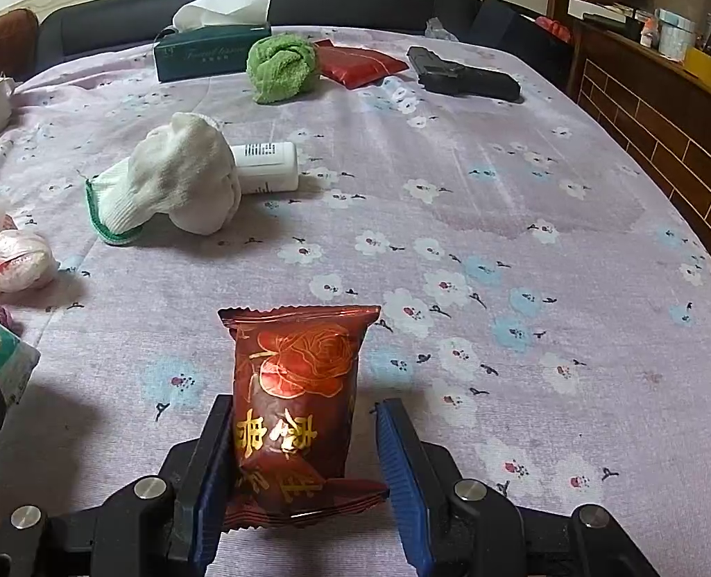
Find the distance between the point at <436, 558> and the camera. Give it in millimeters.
Approximately 64 millimeters
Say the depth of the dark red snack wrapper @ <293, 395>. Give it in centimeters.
Approximately 10.2 centimeters
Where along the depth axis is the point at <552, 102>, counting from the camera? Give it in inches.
Approximately 17.1 inches
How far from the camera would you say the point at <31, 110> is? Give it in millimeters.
Approximately 396 millimeters
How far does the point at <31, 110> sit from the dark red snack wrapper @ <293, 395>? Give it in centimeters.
Approximately 55.9 centimeters
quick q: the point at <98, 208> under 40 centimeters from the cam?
Yes
